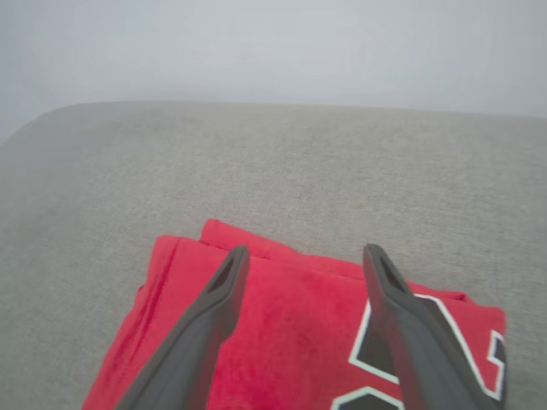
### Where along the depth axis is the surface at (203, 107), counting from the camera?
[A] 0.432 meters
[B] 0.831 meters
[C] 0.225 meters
[A]

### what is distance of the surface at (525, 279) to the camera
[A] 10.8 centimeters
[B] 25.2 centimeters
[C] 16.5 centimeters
[C]

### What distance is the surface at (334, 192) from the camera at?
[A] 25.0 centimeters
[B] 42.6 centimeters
[A]

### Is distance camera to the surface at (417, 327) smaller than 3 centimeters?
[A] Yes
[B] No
[B]

